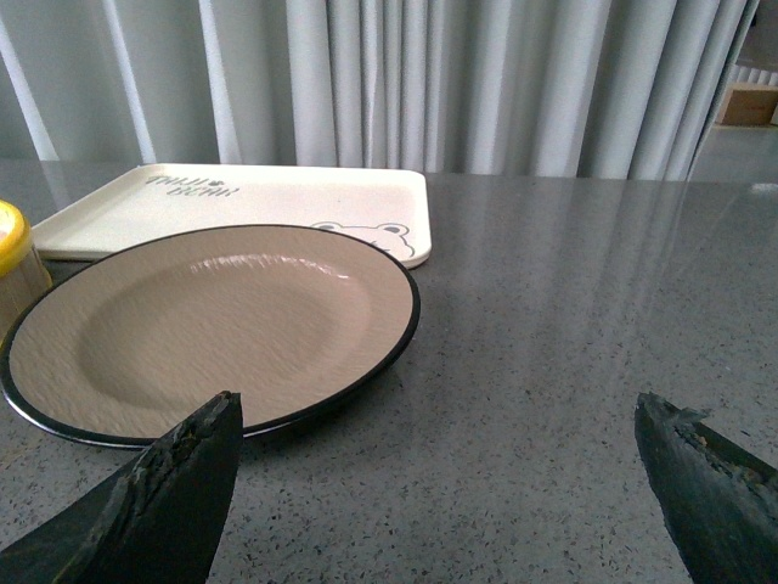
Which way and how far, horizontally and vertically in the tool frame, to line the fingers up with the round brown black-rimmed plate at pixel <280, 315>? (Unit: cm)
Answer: left by 8.2cm / down by 10.4cm
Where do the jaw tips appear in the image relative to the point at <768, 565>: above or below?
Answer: above
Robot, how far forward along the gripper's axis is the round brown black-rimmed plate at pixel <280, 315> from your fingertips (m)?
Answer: 0.200m
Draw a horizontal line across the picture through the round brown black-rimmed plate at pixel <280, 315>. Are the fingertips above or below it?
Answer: below
